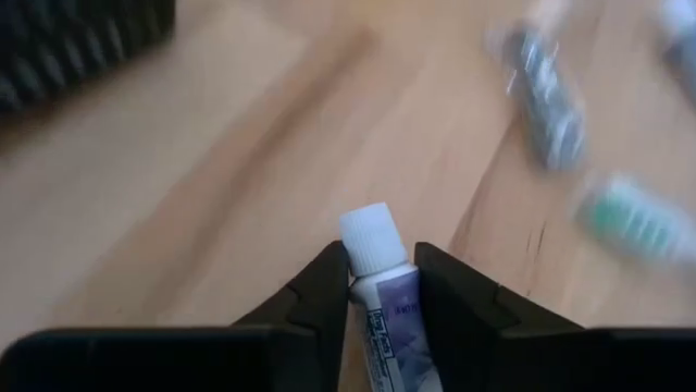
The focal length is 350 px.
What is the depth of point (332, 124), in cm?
14.4
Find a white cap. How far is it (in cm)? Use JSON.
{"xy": [371, 237], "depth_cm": 9.7}
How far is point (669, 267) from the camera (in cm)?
15.0
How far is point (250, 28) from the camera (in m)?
0.16
